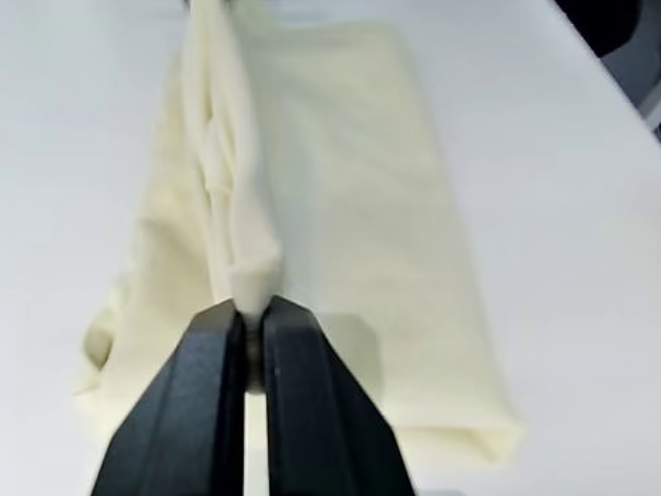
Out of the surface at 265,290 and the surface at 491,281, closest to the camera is the surface at 265,290.
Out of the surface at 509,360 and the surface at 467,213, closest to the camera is the surface at 509,360.
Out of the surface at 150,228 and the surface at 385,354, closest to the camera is the surface at 385,354.
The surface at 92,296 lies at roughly 7.1 in from the camera.
